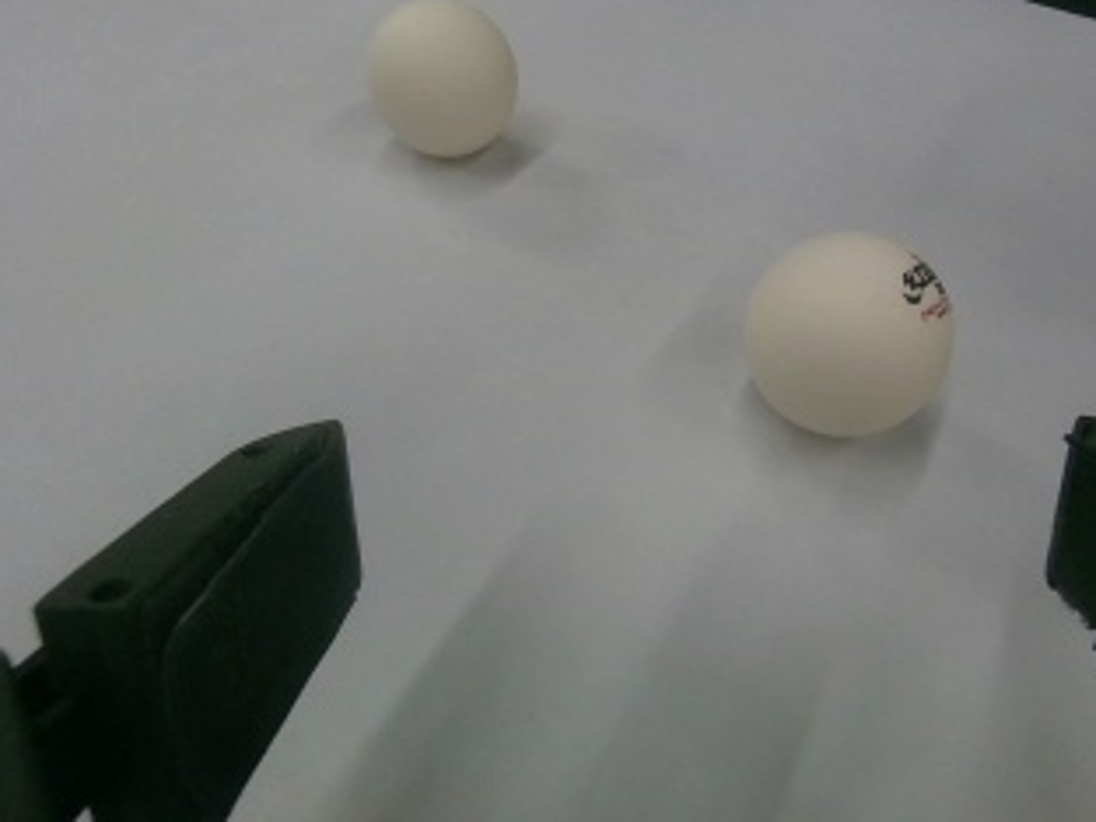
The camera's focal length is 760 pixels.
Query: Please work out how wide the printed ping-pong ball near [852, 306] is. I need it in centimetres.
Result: roughly 3.6cm
